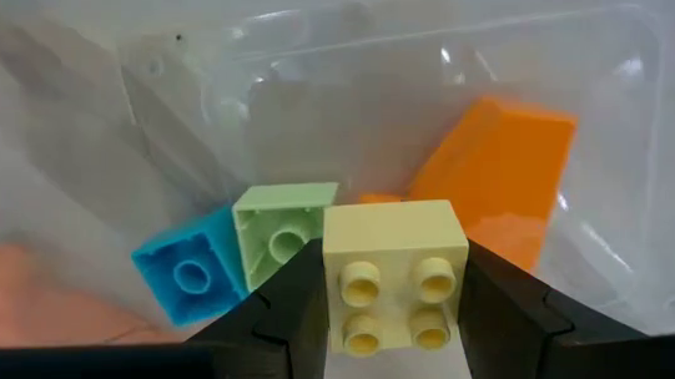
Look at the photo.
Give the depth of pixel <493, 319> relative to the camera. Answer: Approximately 75 millimeters
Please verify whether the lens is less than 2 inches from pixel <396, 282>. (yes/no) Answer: No
